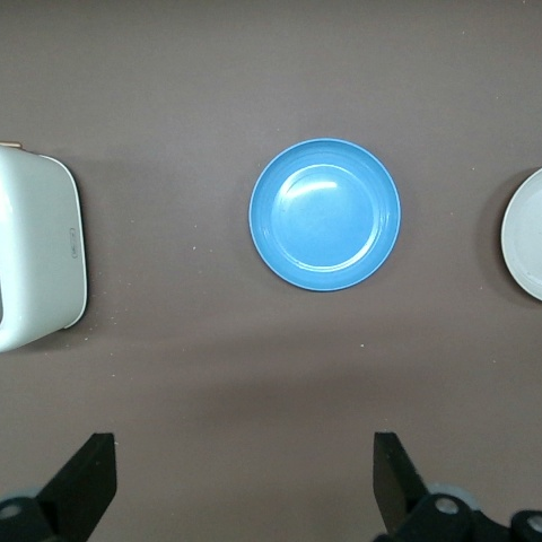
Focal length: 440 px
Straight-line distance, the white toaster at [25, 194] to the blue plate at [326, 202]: 35.7 centimeters.
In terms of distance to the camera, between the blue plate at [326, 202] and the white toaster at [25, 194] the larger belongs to the blue plate.
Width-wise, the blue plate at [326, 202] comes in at 19.8 centimeters.
